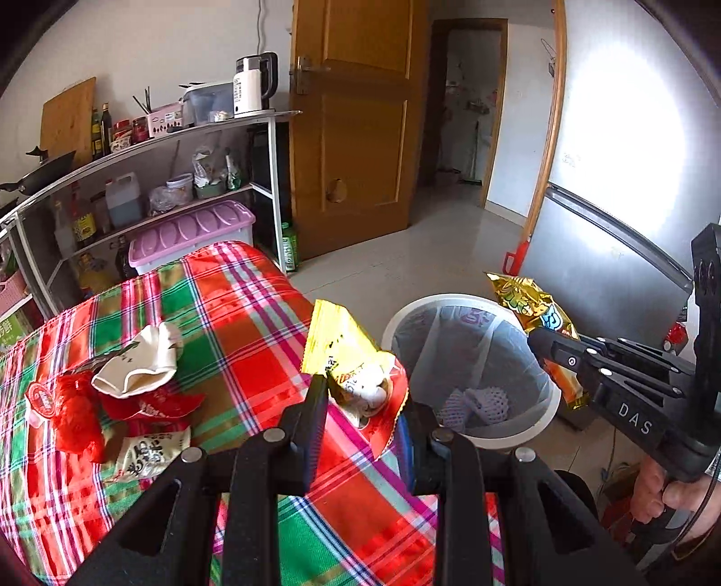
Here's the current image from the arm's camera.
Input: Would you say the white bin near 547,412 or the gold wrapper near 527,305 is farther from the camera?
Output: The white bin.
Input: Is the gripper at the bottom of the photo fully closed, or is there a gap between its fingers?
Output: Open, with a gap
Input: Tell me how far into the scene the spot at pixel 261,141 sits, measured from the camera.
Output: 106.7 centimetres.
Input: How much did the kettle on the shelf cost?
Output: The photo can't tell me what the kettle cost.
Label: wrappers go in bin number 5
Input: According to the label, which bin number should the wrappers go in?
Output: The wrappers should go in bin number 5.
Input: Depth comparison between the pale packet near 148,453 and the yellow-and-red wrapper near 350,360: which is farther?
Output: The pale packet.
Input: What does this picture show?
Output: Black grippers hold crumpled wrappers near an open bin, beside a plaid-covered table with more litter on it, in a room with a metal shelf and a wooden door.
